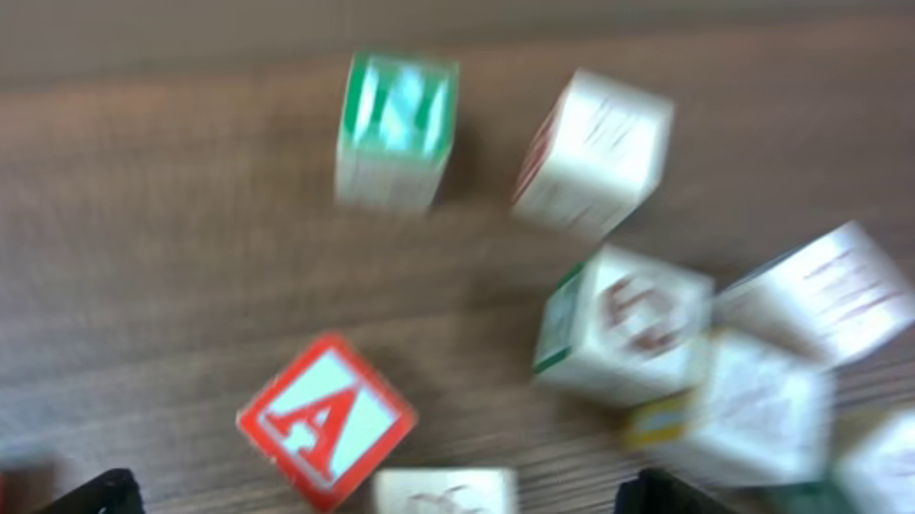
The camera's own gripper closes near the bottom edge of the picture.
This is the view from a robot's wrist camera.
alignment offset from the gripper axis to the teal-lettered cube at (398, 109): 0.3 centimetres right and 4.9 centimetres up
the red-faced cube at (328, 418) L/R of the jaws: left
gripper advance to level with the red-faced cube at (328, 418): 3.4 centimetres
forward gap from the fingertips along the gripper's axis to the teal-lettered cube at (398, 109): 10.1 centimetres
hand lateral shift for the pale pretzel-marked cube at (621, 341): 5.9 centimetres right
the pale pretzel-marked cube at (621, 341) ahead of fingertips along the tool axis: 5.4 centimetres
